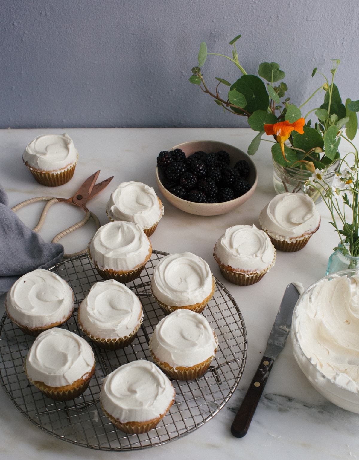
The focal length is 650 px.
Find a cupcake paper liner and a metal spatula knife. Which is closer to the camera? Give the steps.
Cupcake paper liner: pixel (136, 425), depth ≈ 69.3 cm
Metal spatula knife: pixel (266, 361), depth ≈ 76.8 cm
Compare the depths: 69.3 < 76.8
Answer: cupcake paper liner
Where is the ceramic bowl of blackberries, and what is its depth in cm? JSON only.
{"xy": [205, 177], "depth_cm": 92.6}
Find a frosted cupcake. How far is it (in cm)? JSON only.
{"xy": [136, 397], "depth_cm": 69.7}
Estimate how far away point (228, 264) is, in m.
0.836
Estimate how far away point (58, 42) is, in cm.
94.7
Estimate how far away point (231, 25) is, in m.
0.940
